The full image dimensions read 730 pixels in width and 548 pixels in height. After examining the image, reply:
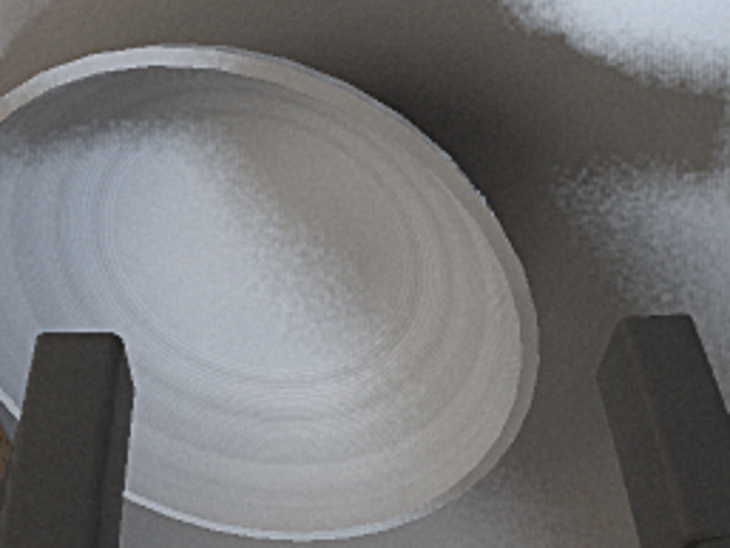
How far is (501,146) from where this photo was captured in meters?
0.16

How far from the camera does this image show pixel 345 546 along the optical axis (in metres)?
0.24

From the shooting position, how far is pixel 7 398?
18.2 cm

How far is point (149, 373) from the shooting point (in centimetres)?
20.0

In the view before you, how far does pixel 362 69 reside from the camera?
0.520 feet

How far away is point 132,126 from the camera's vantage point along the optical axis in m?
0.16

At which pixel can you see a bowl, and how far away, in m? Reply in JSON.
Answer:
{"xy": [245, 285], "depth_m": 0.188}
